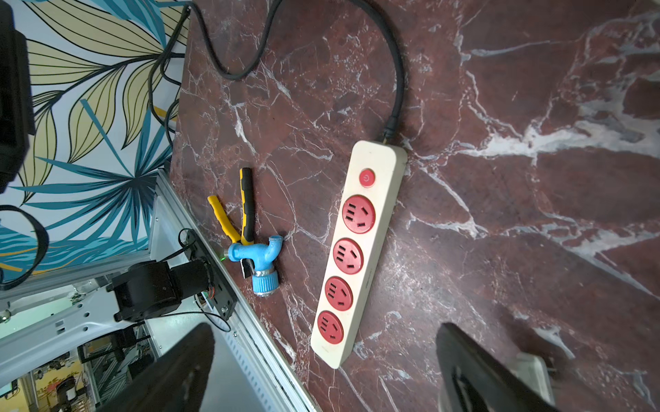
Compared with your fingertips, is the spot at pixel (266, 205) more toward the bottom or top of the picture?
The spot at pixel (266, 205) is nearer the top of the picture than the fingertips.
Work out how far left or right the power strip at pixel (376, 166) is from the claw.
I need to move sideways to line up with the power strip, and the move is 4.7 centimetres to the right.
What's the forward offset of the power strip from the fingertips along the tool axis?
The approach-axis offset between the TCP and the power strip is 14.4 centimetres.
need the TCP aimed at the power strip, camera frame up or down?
For the jaws to point directly at the power strip, the camera frame direction is up.
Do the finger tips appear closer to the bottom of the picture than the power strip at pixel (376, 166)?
Yes.
